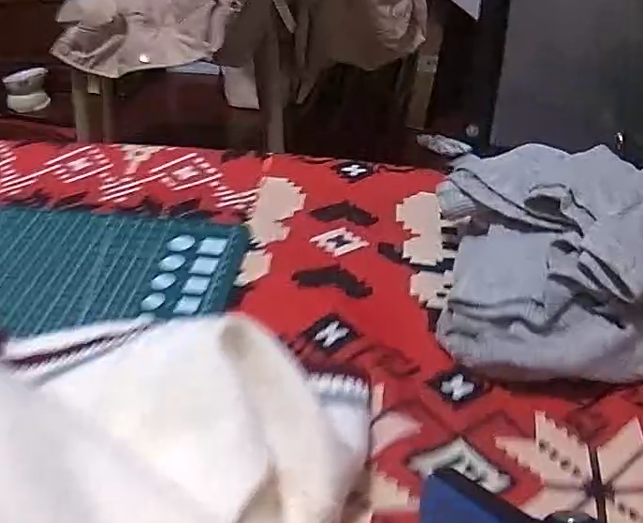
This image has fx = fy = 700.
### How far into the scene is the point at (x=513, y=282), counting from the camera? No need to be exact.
About 333 mm.

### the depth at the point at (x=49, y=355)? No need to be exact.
I'd say 301 mm.

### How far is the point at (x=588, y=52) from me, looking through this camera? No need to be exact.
Maybe 1425 mm.

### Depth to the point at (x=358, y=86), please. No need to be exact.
Somewhere near 1643 mm.

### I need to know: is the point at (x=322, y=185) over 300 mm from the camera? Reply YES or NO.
YES.

